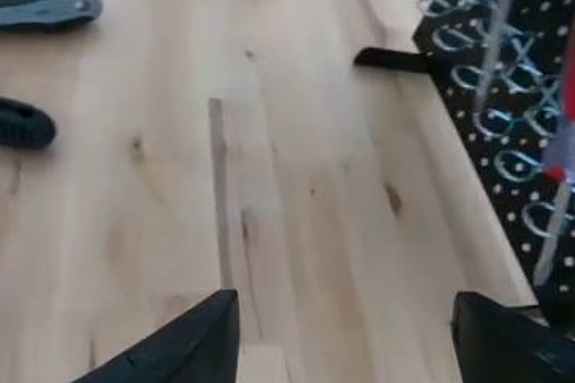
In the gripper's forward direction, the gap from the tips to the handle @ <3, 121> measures 20.2 cm.
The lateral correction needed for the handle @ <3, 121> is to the left.
